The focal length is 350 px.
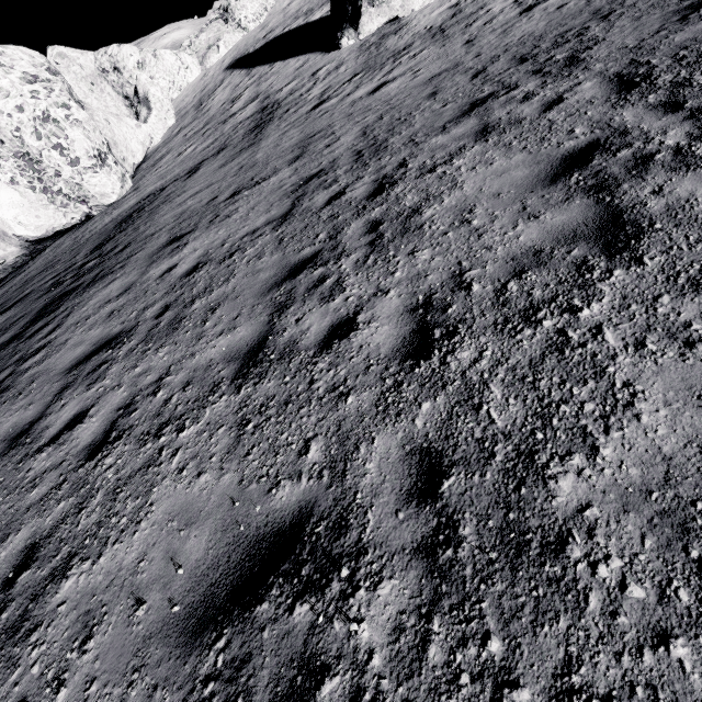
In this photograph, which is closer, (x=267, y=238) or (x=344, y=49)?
(x=267, y=238)

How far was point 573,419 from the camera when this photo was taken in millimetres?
2402

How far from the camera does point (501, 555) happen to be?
2041 mm

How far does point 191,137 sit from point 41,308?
16.8 m

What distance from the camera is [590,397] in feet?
8.05

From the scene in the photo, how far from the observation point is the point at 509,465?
2.36 meters

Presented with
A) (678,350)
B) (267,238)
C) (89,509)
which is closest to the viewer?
(678,350)

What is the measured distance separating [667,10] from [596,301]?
29.1 feet

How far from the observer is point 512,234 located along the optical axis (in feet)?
13.3

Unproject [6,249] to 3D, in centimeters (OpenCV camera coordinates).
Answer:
(-1835, -540, 1867)

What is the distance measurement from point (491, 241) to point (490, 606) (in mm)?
3553

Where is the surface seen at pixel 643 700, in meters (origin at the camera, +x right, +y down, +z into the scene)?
(1.26, 1.51, 1.51)

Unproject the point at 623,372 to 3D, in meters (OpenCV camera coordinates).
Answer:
(1.93, 0.15, 2.49)

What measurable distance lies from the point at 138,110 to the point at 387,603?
120 ft

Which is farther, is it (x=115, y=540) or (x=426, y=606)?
(x=115, y=540)

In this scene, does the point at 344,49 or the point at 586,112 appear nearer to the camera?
the point at 586,112

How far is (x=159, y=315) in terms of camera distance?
21.0 feet

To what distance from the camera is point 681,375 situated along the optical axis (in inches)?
91.6

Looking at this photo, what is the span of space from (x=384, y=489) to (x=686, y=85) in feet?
22.2

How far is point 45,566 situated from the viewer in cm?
334

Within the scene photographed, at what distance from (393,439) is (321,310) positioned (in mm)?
2169

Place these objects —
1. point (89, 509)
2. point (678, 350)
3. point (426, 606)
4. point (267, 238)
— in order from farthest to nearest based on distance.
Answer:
point (267, 238)
point (89, 509)
point (678, 350)
point (426, 606)

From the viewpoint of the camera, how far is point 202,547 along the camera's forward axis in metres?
2.83
